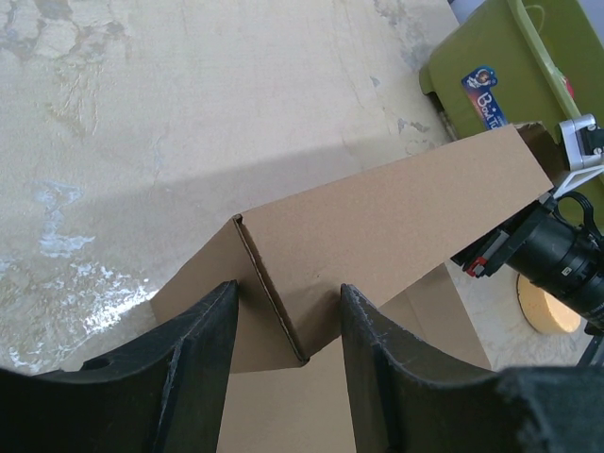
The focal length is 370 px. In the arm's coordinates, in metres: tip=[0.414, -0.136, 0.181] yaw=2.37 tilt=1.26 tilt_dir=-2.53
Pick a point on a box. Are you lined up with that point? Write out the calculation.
Box: at (372, 230)
Spot straight below the gripper: (287, 290)
Error right in the picture ≈ 0.039 m
Error up in the picture ≈ 0.030 m
Picture right, in the arm's axes = (cos(yaw), sin(yaw)) = (cos(2.37), sin(2.37)) = (-0.717, 0.697)
Picture up, in the arm's axes = (-sin(yaw), cos(yaw)) = (-0.697, -0.717)
Move = error right · picture right + error up · picture up = 0.039 · (-0.717, 0.697) + 0.030 · (-0.697, -0.717) = (-0.049, 0.006) m
New position = tip + move = (0.414, -0.136) + (-0.049, 0.006) = (0.365, -0.130) m
Distance to move = √((-0.049)² + 0.006²) = 0.049 m
Lined up (within 0.02 m)? 0.049 ≥ 0.02, so no
